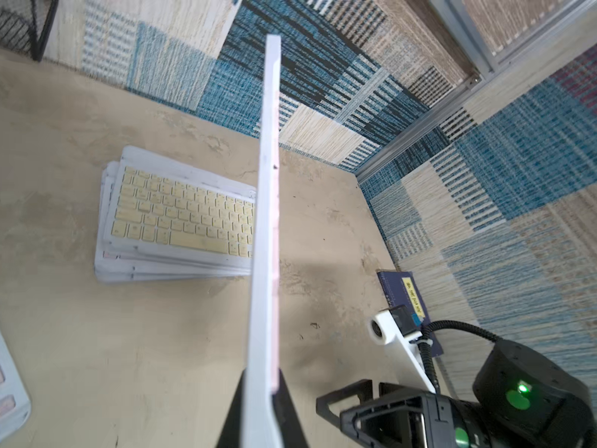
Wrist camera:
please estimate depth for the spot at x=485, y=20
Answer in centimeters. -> about 51 centimeters
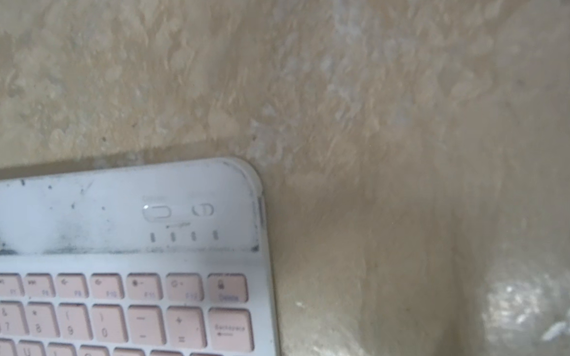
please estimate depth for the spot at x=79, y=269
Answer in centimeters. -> about 13 centimeters
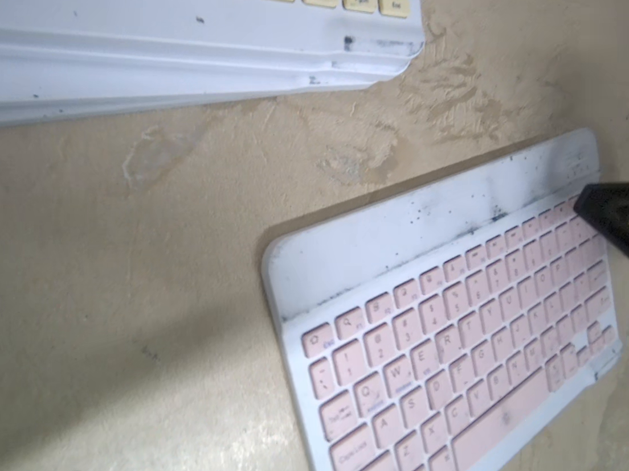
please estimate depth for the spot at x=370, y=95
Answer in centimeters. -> about 16 centimeters
